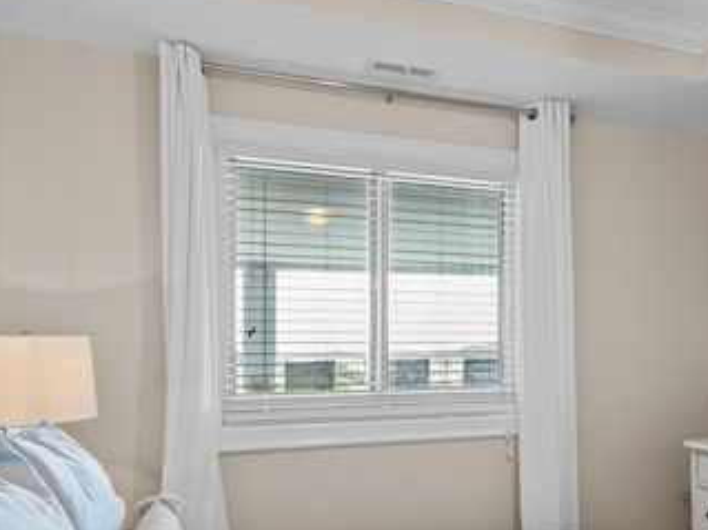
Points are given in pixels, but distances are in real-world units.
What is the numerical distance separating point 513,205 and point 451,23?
985 millimetres

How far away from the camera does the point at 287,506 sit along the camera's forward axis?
2.98m

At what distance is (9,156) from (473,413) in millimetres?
2112

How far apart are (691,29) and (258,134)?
1888 mm

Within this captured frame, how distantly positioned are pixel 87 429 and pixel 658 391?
2.63 meters

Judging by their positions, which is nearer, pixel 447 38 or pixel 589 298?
pixel 447 38

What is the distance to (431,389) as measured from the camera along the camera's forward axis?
324cm

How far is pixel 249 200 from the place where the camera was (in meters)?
3.19

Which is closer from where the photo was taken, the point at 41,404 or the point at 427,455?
the point at 41,404

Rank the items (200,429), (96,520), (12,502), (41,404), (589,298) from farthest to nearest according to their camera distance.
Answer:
(589,298), (200,429), (41,404), (96,520), (12,502)

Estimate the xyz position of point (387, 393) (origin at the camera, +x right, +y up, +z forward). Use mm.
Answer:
(157, -583, 3183)

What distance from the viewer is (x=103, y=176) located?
9.89 feet

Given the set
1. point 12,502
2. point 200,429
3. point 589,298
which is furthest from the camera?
point 589,298

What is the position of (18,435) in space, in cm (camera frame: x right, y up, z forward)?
(-70, -37, 164)

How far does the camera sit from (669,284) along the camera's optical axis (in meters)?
3.54

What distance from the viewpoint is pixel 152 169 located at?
3.05 meters

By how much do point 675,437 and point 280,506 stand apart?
2039 millimetres

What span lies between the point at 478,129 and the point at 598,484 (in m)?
1.84

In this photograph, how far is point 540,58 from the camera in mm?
2855

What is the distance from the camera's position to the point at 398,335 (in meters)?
3.25

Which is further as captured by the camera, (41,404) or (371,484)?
(371,484)

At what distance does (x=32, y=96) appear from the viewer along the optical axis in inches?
118

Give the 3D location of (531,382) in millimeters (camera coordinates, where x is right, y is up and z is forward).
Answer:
(830, -548, 3190)
